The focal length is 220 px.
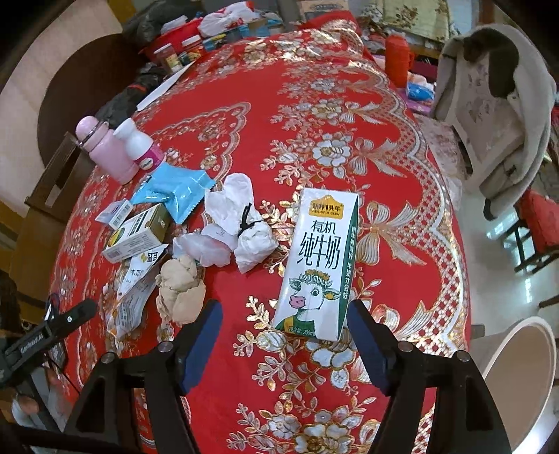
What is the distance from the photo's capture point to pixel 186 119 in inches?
14.69

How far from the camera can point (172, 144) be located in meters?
0.34

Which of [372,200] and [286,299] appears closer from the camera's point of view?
[286,299]

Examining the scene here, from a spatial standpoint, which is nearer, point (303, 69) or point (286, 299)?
point (286, 299)

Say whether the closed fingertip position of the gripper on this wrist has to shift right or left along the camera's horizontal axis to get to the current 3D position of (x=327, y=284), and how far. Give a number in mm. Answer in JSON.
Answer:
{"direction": "right", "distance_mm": 31}

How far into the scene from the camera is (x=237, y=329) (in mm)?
183

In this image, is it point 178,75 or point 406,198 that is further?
point 178,75

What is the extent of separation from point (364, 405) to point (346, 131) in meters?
0.31

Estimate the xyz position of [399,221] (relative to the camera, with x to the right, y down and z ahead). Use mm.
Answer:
(116, -26, 188)

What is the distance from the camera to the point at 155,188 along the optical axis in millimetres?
253

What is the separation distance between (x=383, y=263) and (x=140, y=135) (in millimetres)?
378

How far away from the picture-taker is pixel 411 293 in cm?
16.1

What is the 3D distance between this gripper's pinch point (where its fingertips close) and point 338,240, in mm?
63

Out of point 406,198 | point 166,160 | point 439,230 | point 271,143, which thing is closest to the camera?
point 439,230

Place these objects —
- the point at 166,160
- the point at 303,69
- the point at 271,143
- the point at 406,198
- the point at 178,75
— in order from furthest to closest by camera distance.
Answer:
1. the point at 178,75
2. the point at 303,69
3. the point at 166,160
4. the point at 271,143
5. the point at 406,198

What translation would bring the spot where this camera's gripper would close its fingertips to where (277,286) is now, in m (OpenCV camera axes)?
(-0.004, -0.002, 0.062)

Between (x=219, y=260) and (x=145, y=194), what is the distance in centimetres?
17.3

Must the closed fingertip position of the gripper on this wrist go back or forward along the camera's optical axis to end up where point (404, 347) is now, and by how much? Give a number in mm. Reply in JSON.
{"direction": "back", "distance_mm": 59}

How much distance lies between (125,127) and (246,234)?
270mm

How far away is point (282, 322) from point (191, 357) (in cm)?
7.9

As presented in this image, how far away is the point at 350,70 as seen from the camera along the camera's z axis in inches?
13.11

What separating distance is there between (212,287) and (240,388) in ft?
0.34

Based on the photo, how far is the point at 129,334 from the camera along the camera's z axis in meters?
0.20

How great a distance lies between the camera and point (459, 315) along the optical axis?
140mm

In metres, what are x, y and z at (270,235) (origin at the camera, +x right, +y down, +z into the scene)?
(-0.009, -0.011, 0.189)

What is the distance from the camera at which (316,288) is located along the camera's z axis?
145mm

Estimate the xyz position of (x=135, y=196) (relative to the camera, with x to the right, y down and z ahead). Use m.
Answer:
(-0.214, -0.076, 0.258)
